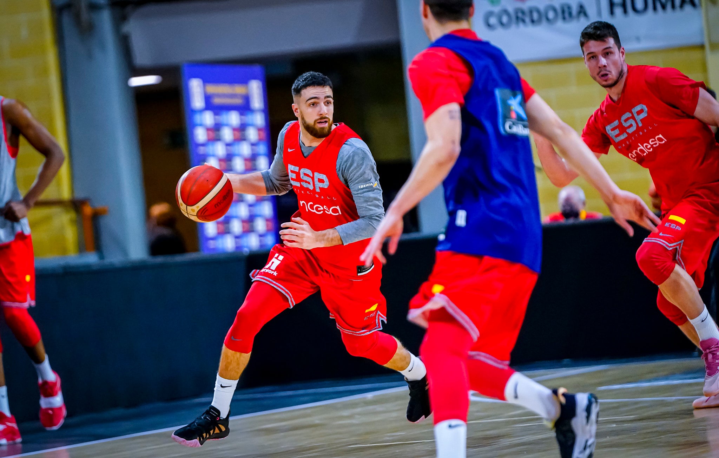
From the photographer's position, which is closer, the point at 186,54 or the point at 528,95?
the point at 528,95

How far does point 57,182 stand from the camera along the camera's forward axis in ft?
64.8

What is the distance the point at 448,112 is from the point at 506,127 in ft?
1.37

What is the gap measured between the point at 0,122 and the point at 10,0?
8579 mm

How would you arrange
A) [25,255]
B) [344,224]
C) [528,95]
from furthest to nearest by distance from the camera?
[25,255] → [344,224] → [528,95]

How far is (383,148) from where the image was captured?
27250 mm

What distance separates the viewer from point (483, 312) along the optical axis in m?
5.66

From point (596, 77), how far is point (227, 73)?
10.4 meters

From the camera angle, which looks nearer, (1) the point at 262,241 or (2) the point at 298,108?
(2) the point at 298,108

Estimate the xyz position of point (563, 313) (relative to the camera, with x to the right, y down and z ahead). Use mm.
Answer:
(1645, 683, 14352)

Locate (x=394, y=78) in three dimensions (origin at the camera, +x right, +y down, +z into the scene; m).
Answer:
(0.54, -2.31, 27.33)

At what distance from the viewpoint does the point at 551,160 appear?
7016mm

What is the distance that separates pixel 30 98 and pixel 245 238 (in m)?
2.88

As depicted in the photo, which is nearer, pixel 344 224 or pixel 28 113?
pixel 344 224

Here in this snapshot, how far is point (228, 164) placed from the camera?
19.2 meters

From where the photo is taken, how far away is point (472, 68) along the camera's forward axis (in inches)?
232

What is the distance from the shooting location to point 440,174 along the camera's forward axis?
552 cm

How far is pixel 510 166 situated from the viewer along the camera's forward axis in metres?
5.91

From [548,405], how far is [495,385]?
19 cm

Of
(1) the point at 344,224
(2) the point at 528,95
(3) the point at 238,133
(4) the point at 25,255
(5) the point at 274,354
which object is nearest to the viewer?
(2) the point at 528,95

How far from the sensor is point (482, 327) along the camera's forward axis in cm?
588

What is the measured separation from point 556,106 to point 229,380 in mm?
10050

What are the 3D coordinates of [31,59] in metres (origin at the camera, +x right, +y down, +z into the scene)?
(-3.64, -1.88, 19.72)
